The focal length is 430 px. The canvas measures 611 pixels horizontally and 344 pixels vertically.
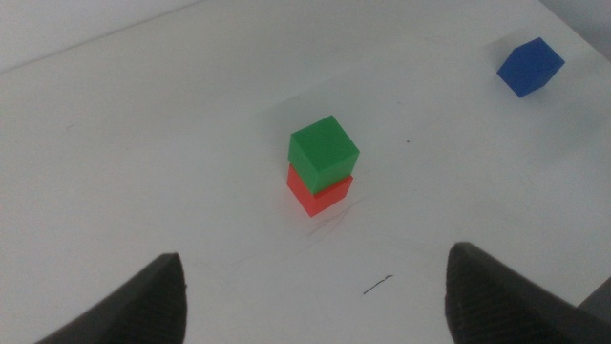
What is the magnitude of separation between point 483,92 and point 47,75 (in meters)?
0.58

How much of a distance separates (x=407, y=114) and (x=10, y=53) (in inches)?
19.98

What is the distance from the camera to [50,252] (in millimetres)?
455

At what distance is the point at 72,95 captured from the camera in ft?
1.81

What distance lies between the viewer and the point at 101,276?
446 mm

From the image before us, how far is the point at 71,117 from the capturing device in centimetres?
53.7

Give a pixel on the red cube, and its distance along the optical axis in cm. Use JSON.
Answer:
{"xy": [320, 194], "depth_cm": 44.9}

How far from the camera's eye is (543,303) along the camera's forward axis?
8.4 cm

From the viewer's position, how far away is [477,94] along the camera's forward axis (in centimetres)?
60.0

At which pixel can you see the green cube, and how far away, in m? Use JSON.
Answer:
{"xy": [324, 150], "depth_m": 0.410}

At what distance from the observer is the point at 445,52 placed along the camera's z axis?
0.64 metres

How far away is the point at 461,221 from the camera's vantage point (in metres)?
0.50

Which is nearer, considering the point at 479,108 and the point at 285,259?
the point at 285,259

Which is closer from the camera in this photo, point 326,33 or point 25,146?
point 25,146

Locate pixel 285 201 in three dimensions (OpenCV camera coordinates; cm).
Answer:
(-2.8, 3.1, 50.3)

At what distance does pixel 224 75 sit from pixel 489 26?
41.1cm

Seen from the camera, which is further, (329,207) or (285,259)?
(329,207)

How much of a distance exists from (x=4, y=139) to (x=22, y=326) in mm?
228

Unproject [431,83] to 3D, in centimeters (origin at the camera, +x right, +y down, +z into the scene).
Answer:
(17.0, -12.6, 60.4)
